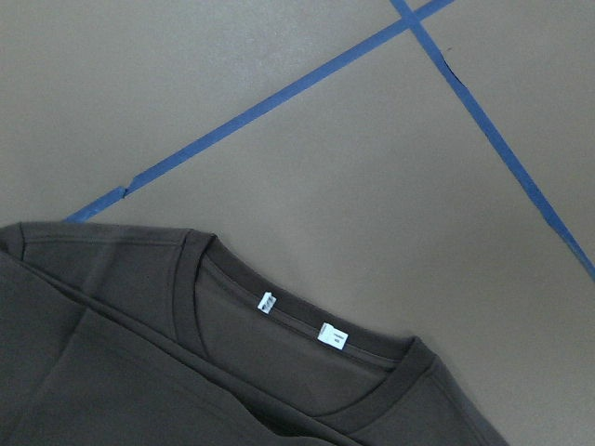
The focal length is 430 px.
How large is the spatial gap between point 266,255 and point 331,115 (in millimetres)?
121

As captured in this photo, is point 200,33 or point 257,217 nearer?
point 257,217

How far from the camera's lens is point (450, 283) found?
0.315 metres

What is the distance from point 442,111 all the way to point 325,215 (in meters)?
0.122

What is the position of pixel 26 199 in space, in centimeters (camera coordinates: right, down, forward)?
(-21.7, -1.8, 34.2)

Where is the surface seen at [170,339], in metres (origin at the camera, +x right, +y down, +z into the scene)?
(-0.095, 0.087, 0.318)

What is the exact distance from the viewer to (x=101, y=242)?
0.333 meters

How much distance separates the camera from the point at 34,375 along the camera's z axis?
31.4 cm

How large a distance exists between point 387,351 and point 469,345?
59 mm

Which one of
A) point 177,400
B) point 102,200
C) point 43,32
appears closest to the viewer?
point 177,400

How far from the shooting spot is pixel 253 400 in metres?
0.306

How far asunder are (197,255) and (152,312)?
53 mm

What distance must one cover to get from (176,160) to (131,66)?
9.0cm

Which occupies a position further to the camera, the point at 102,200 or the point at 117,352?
the point at 102,200

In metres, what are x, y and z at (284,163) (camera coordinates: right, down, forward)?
(-0.011, -0.045, 0.335)

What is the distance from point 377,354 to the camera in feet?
1.015

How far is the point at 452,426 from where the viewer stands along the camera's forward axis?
299mm

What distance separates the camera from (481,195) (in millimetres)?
323

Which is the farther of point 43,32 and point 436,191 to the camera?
point 43,32

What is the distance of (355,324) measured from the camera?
0.314 m

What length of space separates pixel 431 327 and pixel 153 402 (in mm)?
207

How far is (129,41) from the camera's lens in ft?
1.166

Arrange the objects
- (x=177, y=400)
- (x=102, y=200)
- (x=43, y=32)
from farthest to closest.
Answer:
1. (x=43, y=32)
2. (x=102, y=200)
3. (x=177, y=400)
